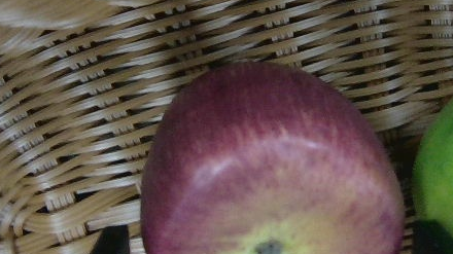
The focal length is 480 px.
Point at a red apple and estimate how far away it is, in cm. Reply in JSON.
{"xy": [272, 187], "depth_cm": 11.4}
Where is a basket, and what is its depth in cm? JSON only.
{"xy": [107, 1], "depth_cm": 14.3}
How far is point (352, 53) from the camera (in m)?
0.179
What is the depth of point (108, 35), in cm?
16.3
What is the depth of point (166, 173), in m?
0.122
